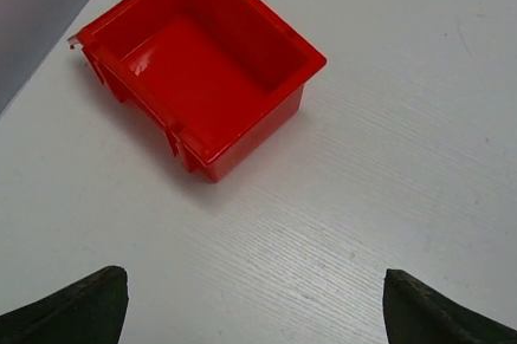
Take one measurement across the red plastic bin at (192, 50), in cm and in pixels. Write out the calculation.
Physical size ≈ 12.1 cm
Edges: (146, 111), (259, 0)
Apparent size = sqrt((259 - 146)^2 + (111 - 0)^2) = 158 px
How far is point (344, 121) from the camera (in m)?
0.412
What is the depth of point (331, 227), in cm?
38.9
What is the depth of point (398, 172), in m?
0.403
